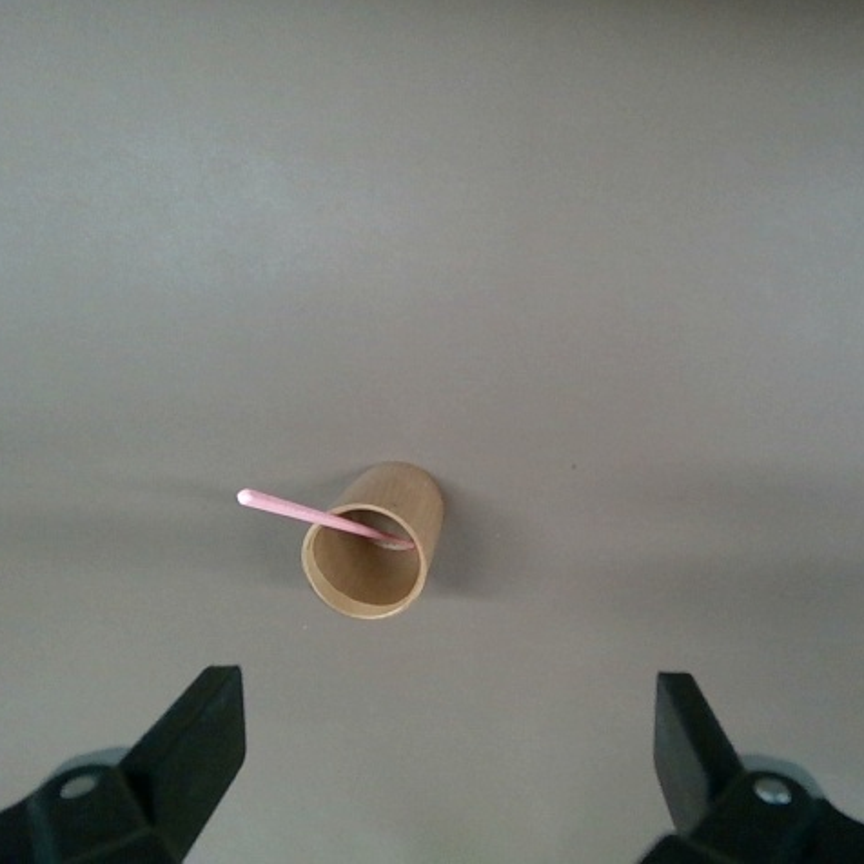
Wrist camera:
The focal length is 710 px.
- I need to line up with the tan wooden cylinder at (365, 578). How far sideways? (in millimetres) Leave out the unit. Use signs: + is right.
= -86
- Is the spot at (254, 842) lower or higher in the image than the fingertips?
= Lower.
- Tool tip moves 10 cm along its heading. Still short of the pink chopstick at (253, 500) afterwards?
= Yep.
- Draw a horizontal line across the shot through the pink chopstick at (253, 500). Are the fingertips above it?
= Nope.
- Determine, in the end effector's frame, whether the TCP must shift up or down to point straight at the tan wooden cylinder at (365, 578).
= down
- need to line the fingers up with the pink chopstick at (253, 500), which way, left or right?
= left
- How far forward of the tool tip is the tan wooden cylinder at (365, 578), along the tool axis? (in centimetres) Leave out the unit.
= 34.5
